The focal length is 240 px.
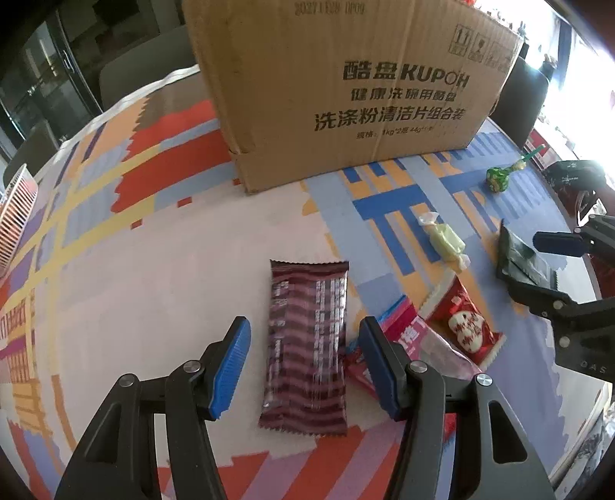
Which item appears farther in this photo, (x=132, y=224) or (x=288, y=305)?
(x=132, y=224)

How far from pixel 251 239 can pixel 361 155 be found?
10.4cm

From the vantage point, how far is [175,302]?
0.139m

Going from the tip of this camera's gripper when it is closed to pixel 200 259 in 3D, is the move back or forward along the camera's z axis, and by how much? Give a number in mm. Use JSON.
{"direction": "forward", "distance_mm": 19}

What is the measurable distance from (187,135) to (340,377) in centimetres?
26.6

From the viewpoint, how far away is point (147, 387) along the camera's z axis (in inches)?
2.53

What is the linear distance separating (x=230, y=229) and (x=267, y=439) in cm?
13.8

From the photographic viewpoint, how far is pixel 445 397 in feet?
0.186

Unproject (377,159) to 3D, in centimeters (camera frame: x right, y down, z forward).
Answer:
(5.9, -8.3, 17.4)

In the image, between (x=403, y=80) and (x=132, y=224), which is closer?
(x=403, y=80)

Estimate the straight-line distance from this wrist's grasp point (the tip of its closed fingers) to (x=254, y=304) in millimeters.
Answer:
32

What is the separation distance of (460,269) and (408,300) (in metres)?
0.058

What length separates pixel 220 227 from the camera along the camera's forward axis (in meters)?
0.159

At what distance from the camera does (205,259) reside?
0.150 m

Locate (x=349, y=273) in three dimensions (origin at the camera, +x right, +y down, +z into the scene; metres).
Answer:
(0.028, 0.007, 0.143)

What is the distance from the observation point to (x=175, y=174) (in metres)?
0.185

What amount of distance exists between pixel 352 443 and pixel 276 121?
0.185 m

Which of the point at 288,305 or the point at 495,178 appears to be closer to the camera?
the point at 288,305

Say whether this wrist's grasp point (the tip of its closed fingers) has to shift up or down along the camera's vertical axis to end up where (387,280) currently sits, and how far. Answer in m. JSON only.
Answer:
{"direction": "up", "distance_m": 0.023}

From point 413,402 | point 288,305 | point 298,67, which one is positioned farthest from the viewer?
point 288,305

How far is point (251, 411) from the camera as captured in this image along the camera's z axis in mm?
112

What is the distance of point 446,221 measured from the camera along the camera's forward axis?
0.511 ft

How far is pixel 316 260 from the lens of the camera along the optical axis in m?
0.146

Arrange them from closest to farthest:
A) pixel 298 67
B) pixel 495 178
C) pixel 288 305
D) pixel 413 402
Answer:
pixel 413 402 < pixel 298 67 < pixel 288 305 < pixel 495 178

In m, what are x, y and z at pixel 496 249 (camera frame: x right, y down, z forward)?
(0.156, -0.010, 0.145)

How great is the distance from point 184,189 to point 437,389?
21.3cm

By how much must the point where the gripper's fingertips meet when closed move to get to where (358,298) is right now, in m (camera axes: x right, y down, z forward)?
(0.032, -0.013, 0.006)
